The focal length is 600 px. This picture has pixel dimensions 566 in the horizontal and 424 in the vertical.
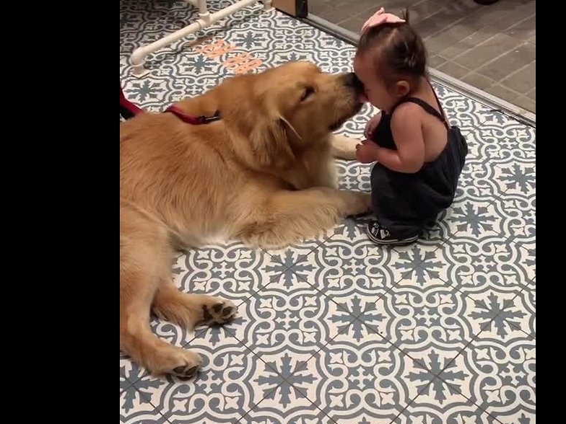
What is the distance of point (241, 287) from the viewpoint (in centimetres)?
194

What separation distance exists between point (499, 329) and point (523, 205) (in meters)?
0.57

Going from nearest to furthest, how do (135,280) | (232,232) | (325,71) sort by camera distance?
(135,280), (232,232), (325,71)

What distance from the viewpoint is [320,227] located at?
81.3 inches

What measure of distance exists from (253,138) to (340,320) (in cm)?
65

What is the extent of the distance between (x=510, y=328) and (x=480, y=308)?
0.11 meters

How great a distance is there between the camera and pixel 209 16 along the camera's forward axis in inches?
126

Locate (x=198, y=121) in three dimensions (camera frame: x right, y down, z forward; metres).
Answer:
(-0.28, -0.31, 2.05)

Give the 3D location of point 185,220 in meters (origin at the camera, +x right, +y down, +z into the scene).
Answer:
(-0.32, 0.03, 2.01)

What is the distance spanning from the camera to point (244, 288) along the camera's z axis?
1937 millimetres

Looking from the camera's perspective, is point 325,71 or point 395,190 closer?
point 395,190

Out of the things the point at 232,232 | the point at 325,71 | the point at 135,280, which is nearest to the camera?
the point at 135,280

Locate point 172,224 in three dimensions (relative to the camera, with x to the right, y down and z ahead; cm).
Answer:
(-36, 4, 199)

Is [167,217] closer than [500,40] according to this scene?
Yes

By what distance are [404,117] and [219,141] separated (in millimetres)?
627

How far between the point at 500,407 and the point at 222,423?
729 mm

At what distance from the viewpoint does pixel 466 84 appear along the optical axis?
2.74 metres

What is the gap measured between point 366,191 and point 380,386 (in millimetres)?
856

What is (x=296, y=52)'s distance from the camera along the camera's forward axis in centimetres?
303

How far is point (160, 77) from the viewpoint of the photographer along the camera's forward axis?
2.97 metres

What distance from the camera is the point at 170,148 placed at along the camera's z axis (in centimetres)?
201

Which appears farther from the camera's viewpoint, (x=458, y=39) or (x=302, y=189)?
(x=458, y=39)

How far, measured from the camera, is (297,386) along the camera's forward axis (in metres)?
1.64
